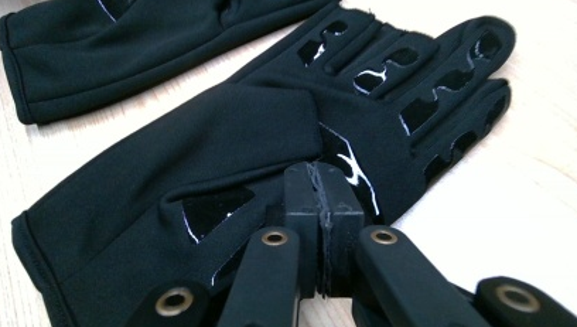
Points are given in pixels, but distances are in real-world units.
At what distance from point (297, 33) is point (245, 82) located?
0.04 metres

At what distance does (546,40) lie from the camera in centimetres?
15.4

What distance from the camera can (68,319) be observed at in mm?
94

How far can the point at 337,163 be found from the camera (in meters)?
0.12

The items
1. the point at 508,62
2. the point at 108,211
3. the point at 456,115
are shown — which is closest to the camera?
the point at 108,211

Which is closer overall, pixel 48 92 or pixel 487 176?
pixel 487 176

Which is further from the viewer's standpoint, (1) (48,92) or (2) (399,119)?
(1) (48,92)

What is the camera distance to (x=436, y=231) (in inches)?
4.63

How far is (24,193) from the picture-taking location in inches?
5.42

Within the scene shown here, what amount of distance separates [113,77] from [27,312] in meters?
0.11

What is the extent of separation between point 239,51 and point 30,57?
0.11 metres

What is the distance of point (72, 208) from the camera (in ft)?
0.35

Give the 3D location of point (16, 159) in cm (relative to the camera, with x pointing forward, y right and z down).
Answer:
(14.7, -13.2, -0.2)

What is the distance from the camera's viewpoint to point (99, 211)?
0.11m

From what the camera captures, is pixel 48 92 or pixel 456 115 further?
pixel 48 92

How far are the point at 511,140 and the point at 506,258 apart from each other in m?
0.05

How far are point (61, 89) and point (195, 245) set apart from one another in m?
0.12

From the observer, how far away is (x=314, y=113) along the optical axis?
0.12 meters

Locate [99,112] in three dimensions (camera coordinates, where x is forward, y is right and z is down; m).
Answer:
(0.155, -0.096, -0.026)

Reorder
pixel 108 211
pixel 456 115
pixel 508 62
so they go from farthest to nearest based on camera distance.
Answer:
pixel 508 62
pixel 456 115
pixel 108 211

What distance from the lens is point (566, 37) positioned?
0.15 metres

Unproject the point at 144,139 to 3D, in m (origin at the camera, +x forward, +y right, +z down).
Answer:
(0.119, -0.056, -0.009)

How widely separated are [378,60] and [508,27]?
0.06 metres
